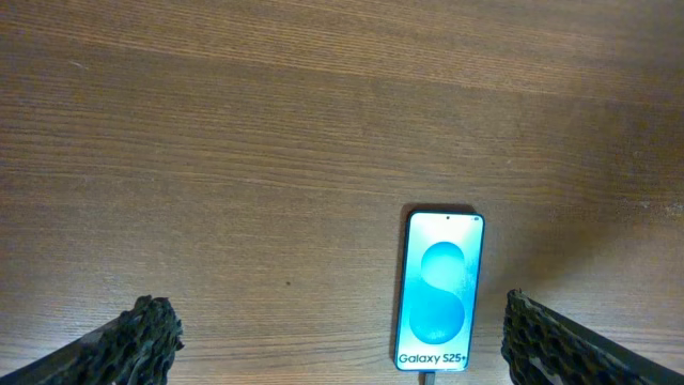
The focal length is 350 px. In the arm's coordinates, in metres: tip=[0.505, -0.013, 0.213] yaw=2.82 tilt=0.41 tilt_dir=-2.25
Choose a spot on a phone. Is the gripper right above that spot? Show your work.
Phone: pixel (445, 234)
Going straight down, the gripper lands at: (304, 211)
Offset right in the image ≈ 0.131 m
Offset up in the image ≈ -0.022 m
Image right, in the arm's axes = (cos(yaw), sin(yaw)) = (cos(2.82), sin(2.82)) = (-0.949, 0.316)
Image up, in the arm's axes = (-sin(yaw), cos(yaw)) = (-0.316, -0.949)
Move = offset right * image right + offset up * image up = 0.131 * (-0.949, 0.316) + (-0.022) * (-0.316, -0.949) = (-0.117, 0.062) m
New position = tip + move = (0.505, -0.013) + (-0.117, 0.062) = (0.388, 0.049) m
Distance to move = sqrt((-0.117)^2 + 0.062^2) = 0.132 m
Lined up (within 0.02 m)? 0.132 >= 0.02, so no
